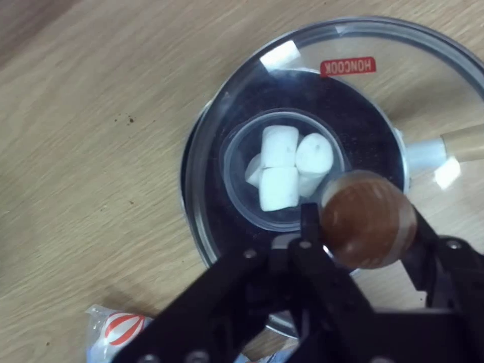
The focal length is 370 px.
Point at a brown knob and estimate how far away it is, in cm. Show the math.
Pixel: (368, 218)
Edges: (320, 219), (416, 219)
Apparent span = 416 − 320 = 96 px
Physical span ≈ 3.8 cm
Depth = focal length × physical span / apparent span = 370 × 3.8 / 96 = 14.6 cm
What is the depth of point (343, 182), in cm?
16.0
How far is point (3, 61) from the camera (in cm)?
34.2
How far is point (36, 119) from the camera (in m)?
0.352
